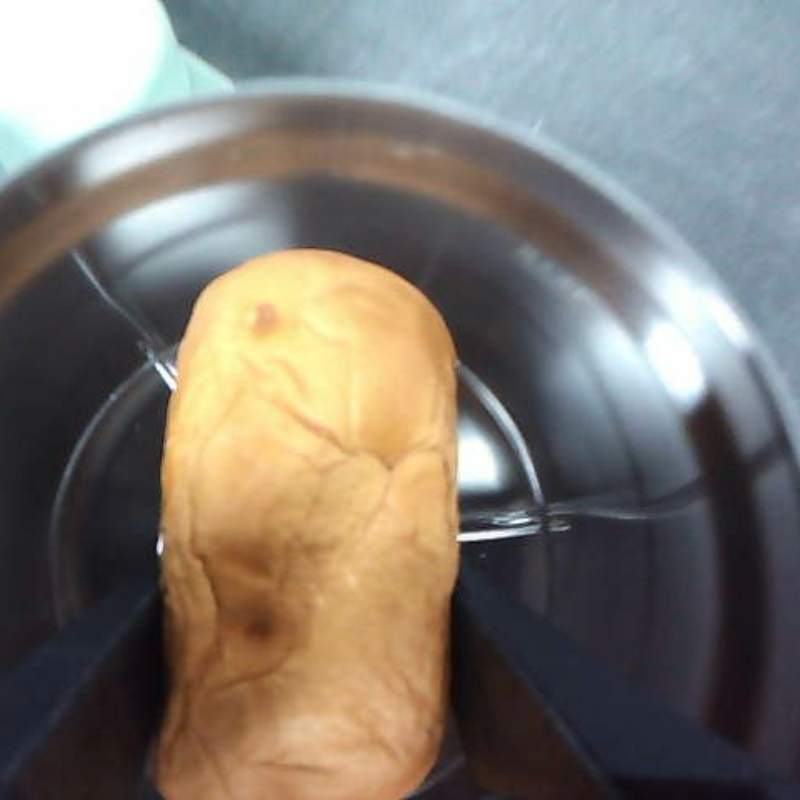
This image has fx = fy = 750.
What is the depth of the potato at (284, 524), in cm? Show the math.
Physical size ~ 4.3 cm
Edge pixels: (161, 522), (459, 529)
Size in pixels = sqrt((459 - 161)**2 + (529 - 522)**2) = 298 px
Distance from the camera = focal length * physical size / size in pixels = 750 * 4.3 / 298 = 10.8 cm
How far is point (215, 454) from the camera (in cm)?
10.5
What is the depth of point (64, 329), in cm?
14.0
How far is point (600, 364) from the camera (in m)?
0.133
